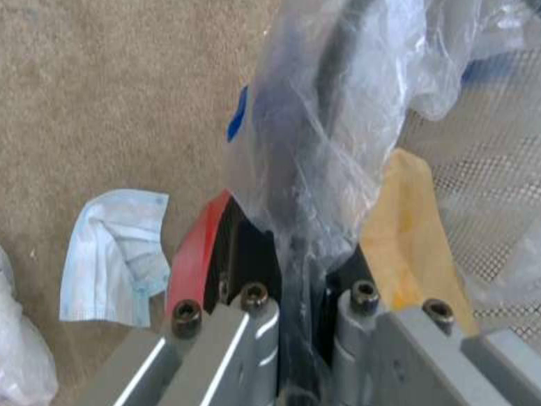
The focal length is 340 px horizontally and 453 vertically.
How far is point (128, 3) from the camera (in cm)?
41.1
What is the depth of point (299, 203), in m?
0.103
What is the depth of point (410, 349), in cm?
7.4
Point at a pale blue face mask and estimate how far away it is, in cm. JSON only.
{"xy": [117, 266], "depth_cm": 35.6}
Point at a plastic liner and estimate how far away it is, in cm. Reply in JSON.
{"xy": [326, 122], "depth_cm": 10.3}
